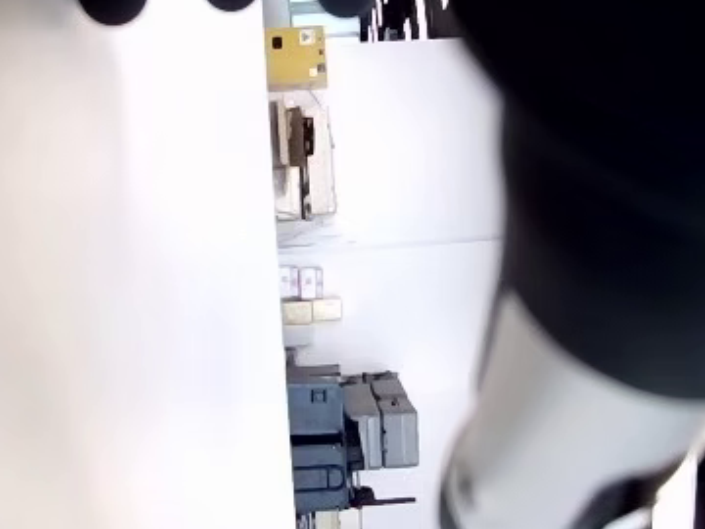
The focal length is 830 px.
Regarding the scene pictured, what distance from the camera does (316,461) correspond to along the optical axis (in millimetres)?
3654

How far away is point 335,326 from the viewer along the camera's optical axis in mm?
4265

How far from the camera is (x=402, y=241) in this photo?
4248mm

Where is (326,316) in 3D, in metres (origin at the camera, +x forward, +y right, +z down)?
(4.254, -0.135, 0.269)

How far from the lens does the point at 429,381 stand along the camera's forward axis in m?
4.284

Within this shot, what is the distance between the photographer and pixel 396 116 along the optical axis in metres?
4.161

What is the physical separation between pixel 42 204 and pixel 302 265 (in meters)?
4.114

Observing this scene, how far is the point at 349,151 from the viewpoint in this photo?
164.47 inches

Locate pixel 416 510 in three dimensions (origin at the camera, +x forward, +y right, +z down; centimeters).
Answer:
(422.8, 34.9, 132.0)

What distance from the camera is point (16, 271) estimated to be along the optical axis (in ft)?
0.384

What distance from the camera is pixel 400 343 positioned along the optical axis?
4.275 m

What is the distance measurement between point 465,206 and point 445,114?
484 millimetres

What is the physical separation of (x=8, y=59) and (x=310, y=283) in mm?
4119

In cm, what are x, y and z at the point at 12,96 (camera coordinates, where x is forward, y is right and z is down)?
(11.5, -5.2, -2.5)

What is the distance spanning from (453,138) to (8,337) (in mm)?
4158

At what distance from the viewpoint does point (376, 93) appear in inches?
163.17
